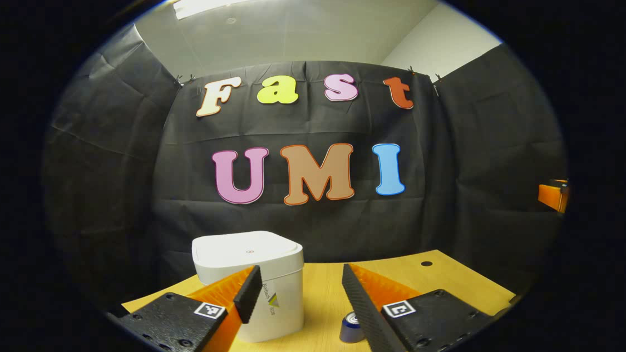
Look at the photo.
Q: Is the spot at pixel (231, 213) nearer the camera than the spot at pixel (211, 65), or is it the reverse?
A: The spot at pixel (231, 213)
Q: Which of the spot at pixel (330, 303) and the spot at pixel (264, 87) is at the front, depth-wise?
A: The spot at pixel (330, 303)
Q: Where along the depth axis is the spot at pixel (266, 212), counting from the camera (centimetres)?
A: ~77.9cm
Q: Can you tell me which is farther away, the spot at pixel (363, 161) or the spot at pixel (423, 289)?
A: The spot at pixel (363, 161)
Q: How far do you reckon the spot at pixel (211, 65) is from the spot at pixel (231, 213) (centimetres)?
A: ~140.0cm
